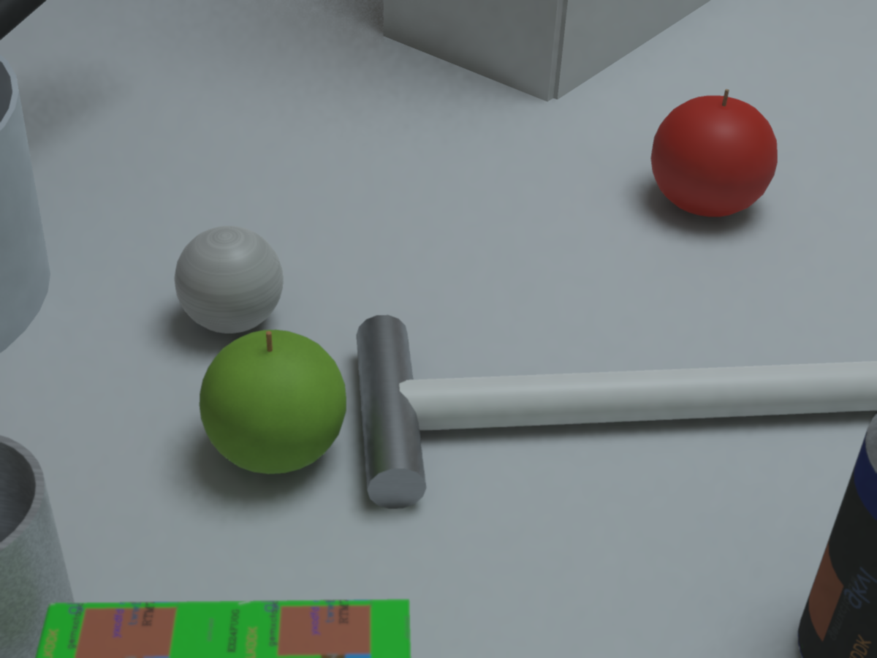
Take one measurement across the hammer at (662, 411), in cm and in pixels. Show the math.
Actual span ≈ 24.2 cm
Endpoints: (362, 411), (840, 411)
Apparent span = 840 − 362 = 478 px
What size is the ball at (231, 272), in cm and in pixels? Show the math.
Actual span ≈ 5.5 cm
Endpoints: (204, 327), (252, 231)
Apparent span = √((252 − 204)² + (327 − 231)²) = 107 px
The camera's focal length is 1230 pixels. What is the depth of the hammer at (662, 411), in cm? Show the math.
Depth = focal length × actual span ÷ apparent span = 1230 × 24.2 ÷ 478 = 62.3 cm
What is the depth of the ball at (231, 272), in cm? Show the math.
Depth = focal length × actual span ÷ apparent span = 1230 × 5.5 ÷ 107 = 63.2 cm
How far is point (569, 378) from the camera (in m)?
0.60
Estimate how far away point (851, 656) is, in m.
0.47
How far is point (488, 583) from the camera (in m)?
0.54
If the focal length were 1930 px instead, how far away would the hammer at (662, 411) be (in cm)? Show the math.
Depth = focal length × actual span ÷ apparent span = 1930 × 24.2 ÷ 478 = 97.7 cm
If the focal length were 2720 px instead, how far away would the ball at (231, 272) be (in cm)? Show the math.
Depth = focal length × actual span ÷ apparent span = 2720 × 5.5 ÷ 107 = 139.8 cm
